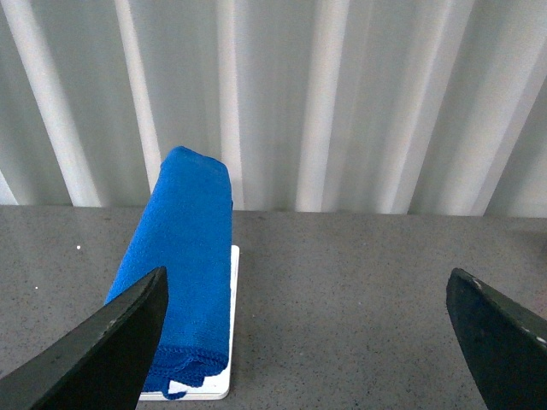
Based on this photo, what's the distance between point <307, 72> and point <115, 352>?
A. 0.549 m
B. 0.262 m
A
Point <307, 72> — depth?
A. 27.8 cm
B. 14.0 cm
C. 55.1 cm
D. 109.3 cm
C
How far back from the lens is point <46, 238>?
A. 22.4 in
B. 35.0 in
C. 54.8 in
A
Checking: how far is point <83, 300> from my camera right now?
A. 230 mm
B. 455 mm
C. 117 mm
B
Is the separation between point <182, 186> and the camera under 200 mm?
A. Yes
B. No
B
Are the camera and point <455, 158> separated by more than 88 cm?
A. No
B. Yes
A
